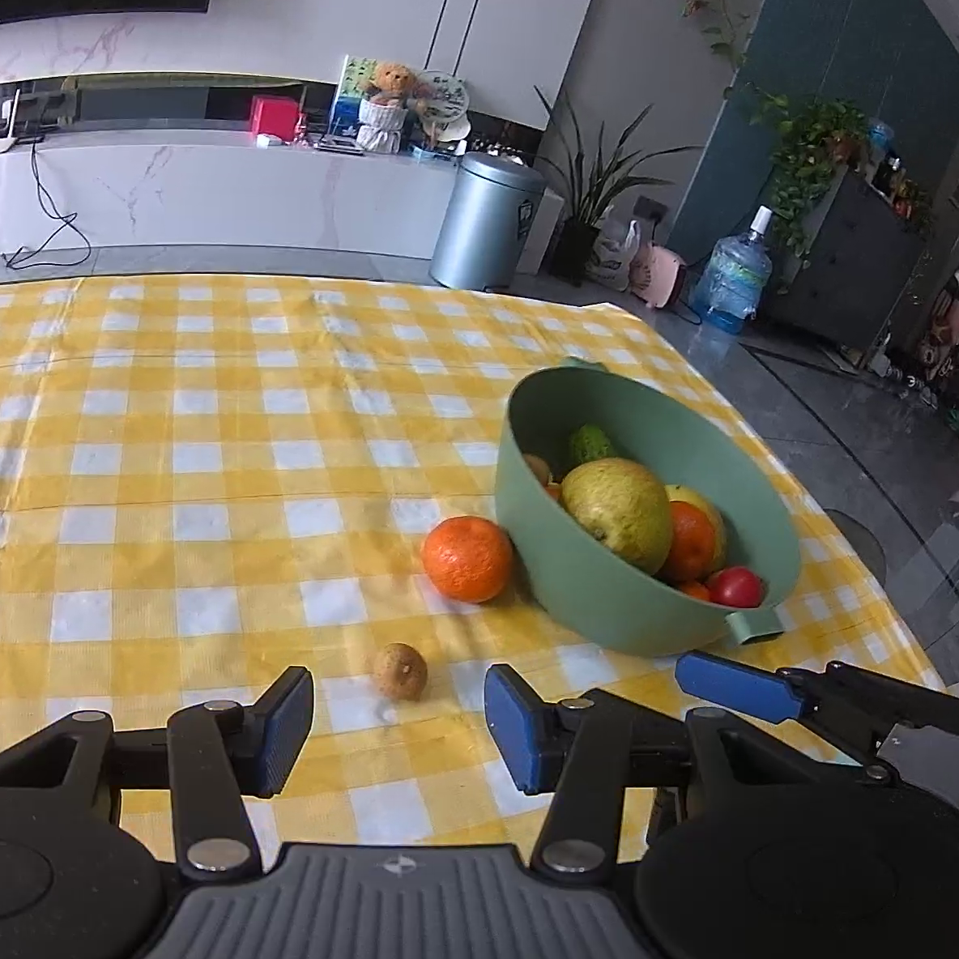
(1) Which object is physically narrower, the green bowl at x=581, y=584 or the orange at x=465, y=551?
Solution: The orange.
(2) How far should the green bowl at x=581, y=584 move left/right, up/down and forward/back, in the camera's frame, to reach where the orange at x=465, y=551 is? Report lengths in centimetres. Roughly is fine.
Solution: 5 centimeters left, then 1 centimeter up, then 2 centimeters forward.
